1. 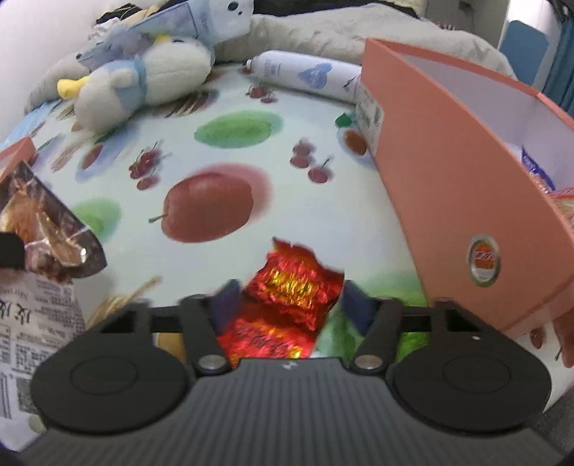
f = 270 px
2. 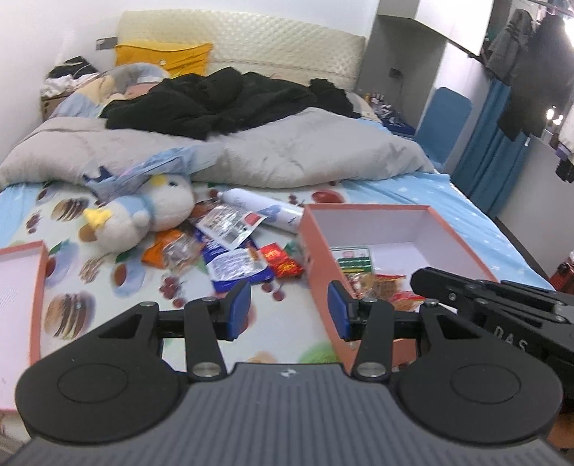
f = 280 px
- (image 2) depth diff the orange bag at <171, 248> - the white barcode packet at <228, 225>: -7.9 centimetres
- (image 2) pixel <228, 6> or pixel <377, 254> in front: pixel <377, 254>
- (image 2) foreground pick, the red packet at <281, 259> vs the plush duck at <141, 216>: the plush duck
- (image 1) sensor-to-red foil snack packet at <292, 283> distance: 13.1 centimetres
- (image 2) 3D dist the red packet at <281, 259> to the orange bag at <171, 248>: 21.2 centimetres
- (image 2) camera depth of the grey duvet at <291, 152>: 78.8 centimetres
